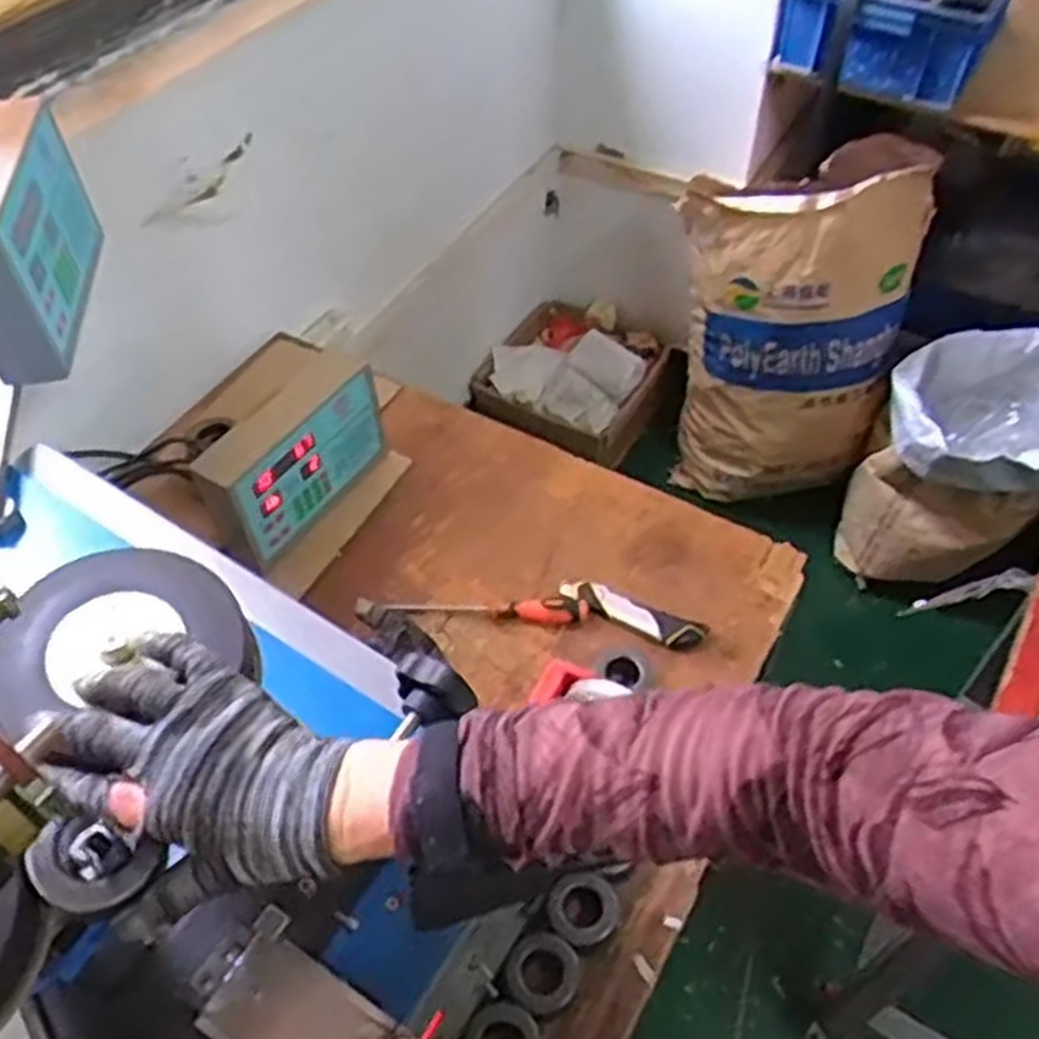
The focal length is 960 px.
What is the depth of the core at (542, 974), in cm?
79.3
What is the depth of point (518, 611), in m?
1.029
